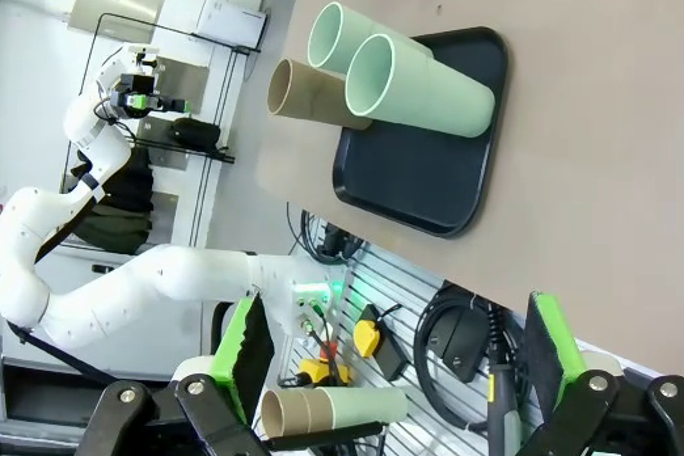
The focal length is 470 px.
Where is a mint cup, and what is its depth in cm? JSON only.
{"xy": [396, 84], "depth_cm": 44.3}
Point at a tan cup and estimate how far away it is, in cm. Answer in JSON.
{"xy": [305, 93], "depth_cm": 65.9}
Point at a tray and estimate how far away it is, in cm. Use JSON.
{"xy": [413, 176], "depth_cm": 64.2}
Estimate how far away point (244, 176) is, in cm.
378.3
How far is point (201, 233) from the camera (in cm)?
427.5
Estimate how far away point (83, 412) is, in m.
4.046
